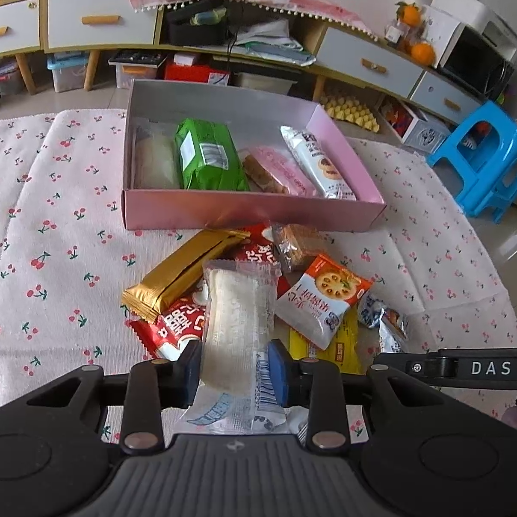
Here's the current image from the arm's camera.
(1) If motion from the orange biscuit packet at (314, 307)'s position to the green packet at (209, 161)'s position continued one more equal step, would it end up to the left or right of the green packet at (209, 161)?
Solution: left
(2) Turned a quarter turn clockwise, would the green packet at (209, 161) sit above the orange biscuit packet at (314, 307) in the picture?
Solution: yes
